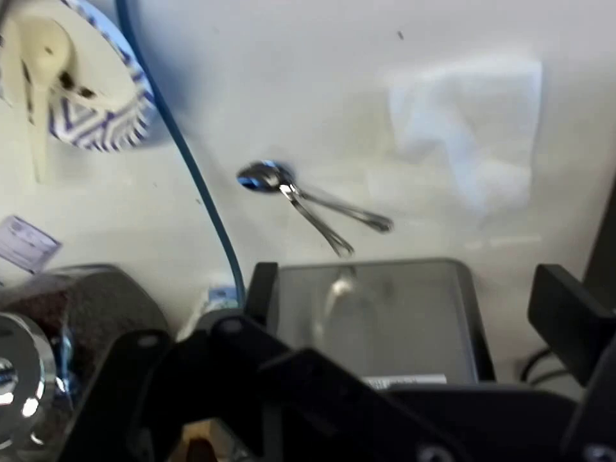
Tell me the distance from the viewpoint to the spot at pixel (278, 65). Its depth is about 0.381 m.
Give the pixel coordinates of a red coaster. This image doesn't seem to have a red coaster in it.
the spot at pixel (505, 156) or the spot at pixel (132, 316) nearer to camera That's the spot at pixel (505, 156).
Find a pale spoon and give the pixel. (43, 64)
